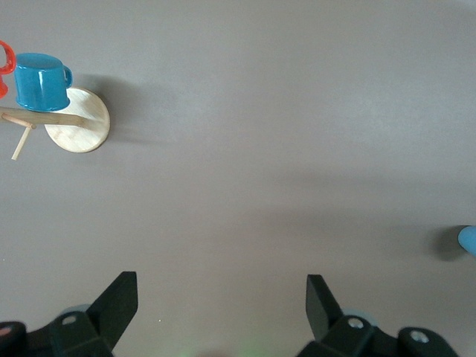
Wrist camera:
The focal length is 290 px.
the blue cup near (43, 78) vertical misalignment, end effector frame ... 19.4cm up.
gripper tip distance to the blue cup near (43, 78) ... 44.9cm.
